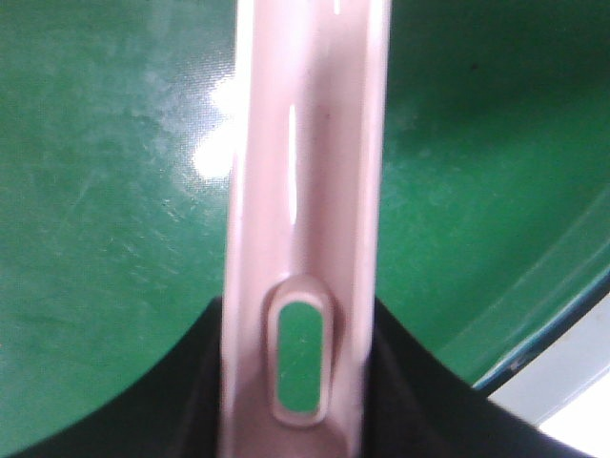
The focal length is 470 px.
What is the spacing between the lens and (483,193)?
20.1 cm

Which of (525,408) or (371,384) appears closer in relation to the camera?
(371,384)

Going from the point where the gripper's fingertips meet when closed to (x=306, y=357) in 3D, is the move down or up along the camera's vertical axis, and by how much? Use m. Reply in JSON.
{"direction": "down", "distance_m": 0.043}

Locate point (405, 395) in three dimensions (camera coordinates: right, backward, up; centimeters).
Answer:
(1.7, -7.3, -2.9)

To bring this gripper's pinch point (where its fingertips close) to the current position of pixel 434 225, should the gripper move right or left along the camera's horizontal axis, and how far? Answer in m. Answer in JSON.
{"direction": "right", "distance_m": 0.063}

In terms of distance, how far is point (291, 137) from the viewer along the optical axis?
12.3 centimetres

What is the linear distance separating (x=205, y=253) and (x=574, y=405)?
0.581ft

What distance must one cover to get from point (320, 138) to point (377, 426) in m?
0.073

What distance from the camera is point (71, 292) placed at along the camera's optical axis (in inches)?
10.49

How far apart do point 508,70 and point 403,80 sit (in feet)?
0.126

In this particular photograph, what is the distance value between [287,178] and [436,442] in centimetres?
7.5

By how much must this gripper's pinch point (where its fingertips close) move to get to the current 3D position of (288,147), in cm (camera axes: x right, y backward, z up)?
(-0.1, -0.2, 4.6)

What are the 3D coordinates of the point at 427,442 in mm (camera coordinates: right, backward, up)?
(18, -62, -31)

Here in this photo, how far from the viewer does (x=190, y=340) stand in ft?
0.302

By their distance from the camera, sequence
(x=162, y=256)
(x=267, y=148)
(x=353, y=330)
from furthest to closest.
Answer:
(x=162, y=256)
(x=267, y=148)
(x=353, y=330)

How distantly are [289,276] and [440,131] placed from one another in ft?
0.359

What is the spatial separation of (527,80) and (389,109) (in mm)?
52

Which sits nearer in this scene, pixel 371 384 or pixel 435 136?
pixel 371 384

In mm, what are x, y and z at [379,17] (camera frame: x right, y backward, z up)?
(20, -108, 43)

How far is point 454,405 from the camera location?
7.0 cm

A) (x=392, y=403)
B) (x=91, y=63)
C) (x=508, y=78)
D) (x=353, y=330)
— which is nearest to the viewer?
(x=392, y=403)

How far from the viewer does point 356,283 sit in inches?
3.99

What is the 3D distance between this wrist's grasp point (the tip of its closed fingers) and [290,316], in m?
0.118

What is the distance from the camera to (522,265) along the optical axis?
0.213 metres

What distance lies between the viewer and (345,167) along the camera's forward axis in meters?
0.112

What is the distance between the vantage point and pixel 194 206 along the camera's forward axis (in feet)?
0.750
